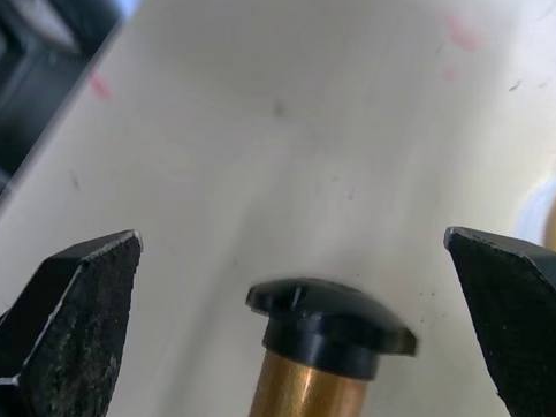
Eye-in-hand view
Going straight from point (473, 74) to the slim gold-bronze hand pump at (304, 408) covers 167 millimeters.
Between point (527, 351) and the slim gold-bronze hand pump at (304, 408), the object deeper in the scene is the slim gold-bronze hand pump at (304, 408).
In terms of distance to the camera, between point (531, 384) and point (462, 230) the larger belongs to point (462, 230).
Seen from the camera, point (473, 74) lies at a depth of 208 millimeters.
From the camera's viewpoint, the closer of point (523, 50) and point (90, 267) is point (90, 267).
